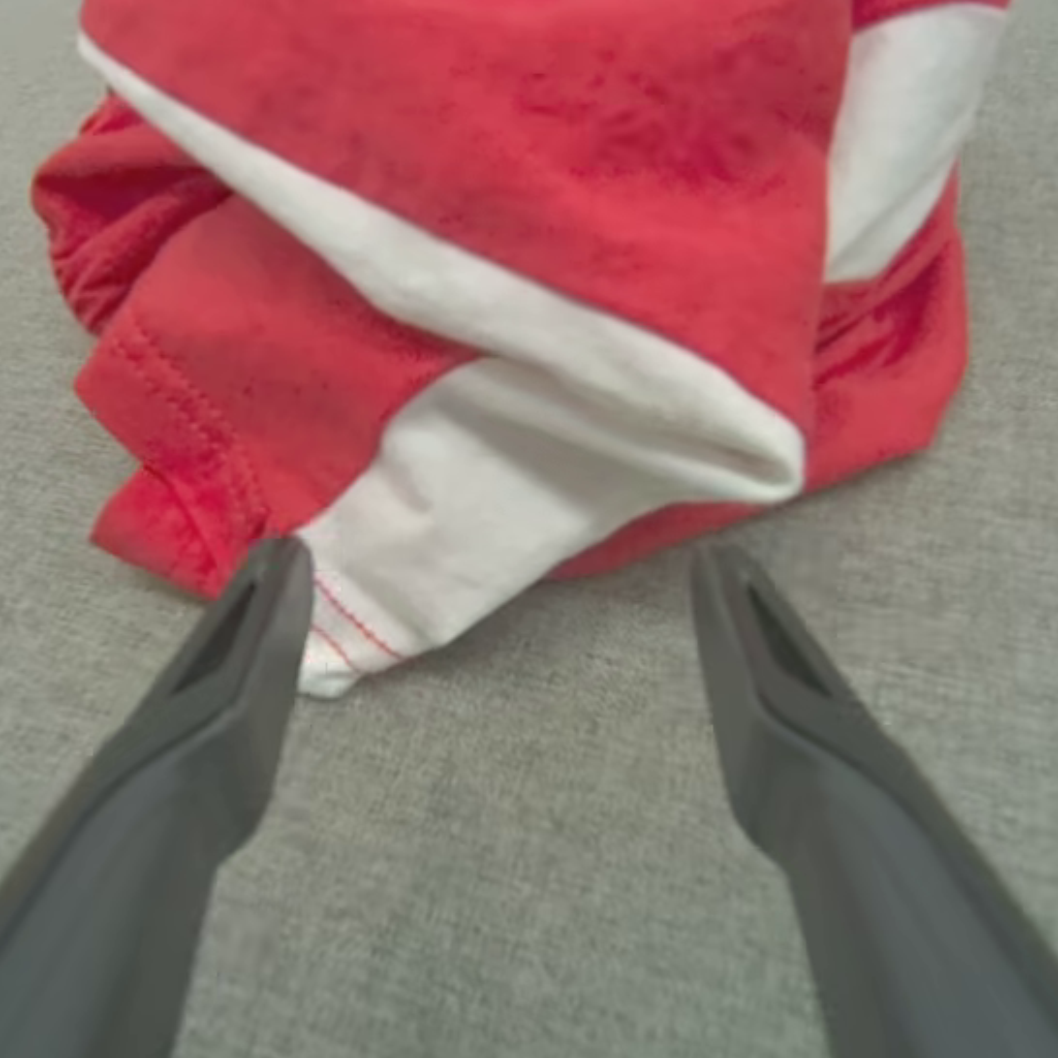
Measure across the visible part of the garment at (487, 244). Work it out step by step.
True span: about 16.2 cm
Opposite edges: (53, 244), (960, 244)
Apparent span = 960 - 53 = 907 px
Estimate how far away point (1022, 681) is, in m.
0.125
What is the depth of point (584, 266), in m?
0.107
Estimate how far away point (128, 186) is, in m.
0.172
